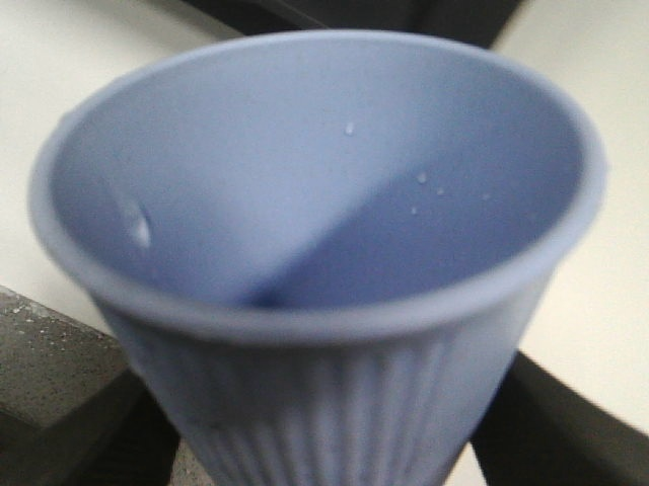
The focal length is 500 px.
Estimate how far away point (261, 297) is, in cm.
13.3
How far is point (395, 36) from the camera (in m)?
0.10
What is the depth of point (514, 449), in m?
0.09
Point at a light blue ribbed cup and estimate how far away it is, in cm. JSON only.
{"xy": [316, 227], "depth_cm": 12.8}
